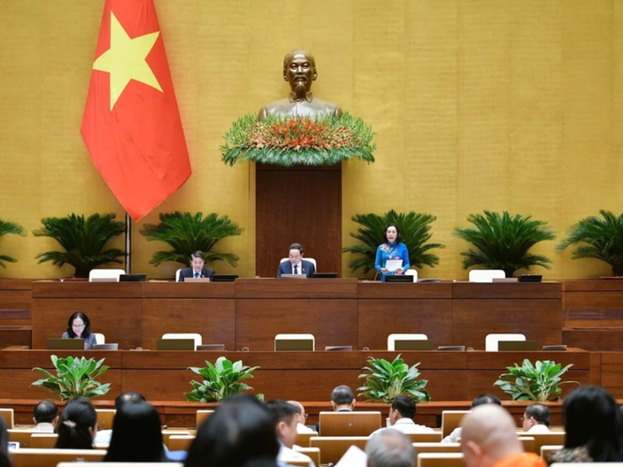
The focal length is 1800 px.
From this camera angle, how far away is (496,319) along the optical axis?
19356 mm

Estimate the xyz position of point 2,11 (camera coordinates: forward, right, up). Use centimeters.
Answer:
(2513, -432, 309)

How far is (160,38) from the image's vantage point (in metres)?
24.5

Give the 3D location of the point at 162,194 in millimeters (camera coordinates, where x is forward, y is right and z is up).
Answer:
(23487, -1945, 514)

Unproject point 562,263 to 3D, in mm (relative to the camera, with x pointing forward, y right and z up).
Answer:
(24620, 3431, -405)

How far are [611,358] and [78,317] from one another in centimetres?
566

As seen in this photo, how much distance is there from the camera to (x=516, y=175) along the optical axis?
2495 centimetres

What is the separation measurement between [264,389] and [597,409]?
10801 mm

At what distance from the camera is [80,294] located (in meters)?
19.4

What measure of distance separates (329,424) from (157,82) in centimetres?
1270

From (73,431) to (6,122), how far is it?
1758 centimetres

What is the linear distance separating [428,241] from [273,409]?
54.8 ft

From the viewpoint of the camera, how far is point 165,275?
24659 mm

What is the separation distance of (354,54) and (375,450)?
19.4 m

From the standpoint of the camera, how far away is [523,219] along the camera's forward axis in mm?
23277

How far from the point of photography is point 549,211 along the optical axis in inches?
978

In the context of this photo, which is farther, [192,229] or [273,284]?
[192,229]

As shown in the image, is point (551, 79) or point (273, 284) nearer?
point (273, 284)

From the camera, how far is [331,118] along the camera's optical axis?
22.5m

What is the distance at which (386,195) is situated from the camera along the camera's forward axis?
25045 millimetres
